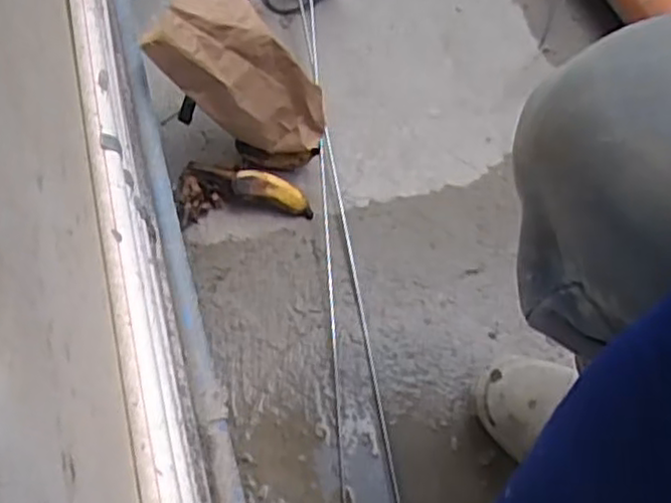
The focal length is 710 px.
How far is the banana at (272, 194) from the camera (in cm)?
83.1
